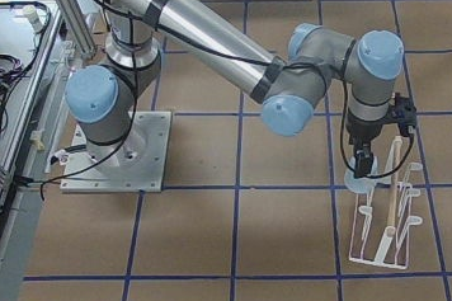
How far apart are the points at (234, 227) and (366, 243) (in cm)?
31.5
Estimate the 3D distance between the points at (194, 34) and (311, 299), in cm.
59.8
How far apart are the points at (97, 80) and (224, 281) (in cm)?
52.6
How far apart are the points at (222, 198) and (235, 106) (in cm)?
29.9
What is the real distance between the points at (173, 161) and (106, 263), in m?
0.310
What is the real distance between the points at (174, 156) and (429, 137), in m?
0.679
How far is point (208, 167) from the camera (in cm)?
121.3
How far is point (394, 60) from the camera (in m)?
0.758
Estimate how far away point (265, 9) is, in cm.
151.2
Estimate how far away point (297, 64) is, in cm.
77.1
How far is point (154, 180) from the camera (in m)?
1.182
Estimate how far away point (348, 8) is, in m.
1.510
